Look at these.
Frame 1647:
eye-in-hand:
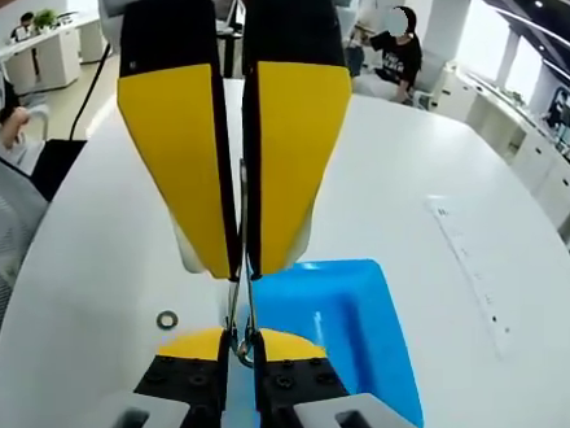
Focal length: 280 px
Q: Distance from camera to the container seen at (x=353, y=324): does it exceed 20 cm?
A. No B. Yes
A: B
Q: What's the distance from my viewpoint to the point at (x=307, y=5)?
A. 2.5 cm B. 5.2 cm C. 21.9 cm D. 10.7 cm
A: B
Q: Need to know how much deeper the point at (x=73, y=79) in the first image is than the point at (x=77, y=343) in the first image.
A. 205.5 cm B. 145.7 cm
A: A
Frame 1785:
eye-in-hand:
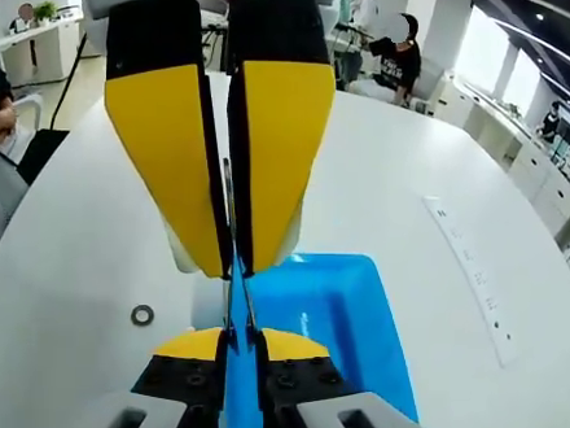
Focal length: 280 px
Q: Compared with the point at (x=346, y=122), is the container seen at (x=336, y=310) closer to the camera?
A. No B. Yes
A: B
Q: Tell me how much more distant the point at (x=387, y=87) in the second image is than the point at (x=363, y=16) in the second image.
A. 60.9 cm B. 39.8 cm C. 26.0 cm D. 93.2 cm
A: B
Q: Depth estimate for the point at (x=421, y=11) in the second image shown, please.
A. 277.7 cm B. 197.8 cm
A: A
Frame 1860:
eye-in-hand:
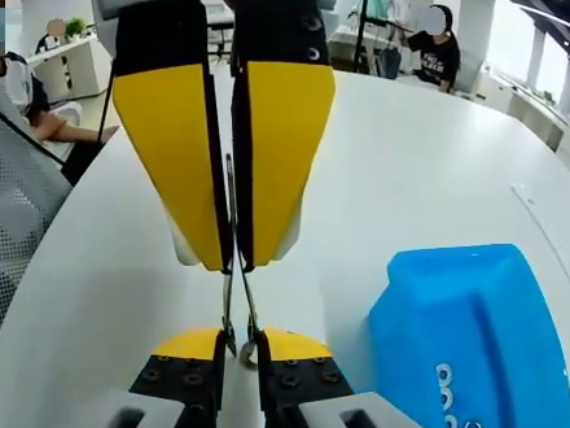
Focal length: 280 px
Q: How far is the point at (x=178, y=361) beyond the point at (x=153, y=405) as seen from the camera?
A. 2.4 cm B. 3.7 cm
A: A
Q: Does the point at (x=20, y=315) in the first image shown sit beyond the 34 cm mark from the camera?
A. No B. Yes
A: A
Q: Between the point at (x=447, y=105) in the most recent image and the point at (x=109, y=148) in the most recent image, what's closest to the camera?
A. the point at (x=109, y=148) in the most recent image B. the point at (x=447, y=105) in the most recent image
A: A
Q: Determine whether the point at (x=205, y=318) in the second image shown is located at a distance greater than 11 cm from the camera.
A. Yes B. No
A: A
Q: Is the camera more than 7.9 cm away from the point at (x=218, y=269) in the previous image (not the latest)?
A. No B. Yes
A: A
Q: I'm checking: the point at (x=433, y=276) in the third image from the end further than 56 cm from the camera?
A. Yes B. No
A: B
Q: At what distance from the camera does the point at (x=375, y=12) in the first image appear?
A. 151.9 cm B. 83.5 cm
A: A
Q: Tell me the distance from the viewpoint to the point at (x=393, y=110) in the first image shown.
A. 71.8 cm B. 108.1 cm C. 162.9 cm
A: A
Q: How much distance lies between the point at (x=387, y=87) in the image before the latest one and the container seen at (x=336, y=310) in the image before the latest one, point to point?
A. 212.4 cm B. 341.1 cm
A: A
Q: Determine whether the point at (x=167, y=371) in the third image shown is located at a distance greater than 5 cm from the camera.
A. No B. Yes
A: B
